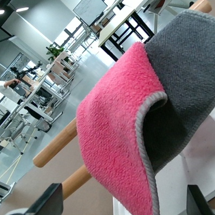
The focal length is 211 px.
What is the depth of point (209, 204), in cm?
20.0
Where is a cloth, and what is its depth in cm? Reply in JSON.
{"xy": [126, 118], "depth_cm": 14.2}
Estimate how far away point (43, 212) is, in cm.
11.9
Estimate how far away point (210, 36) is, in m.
0.160
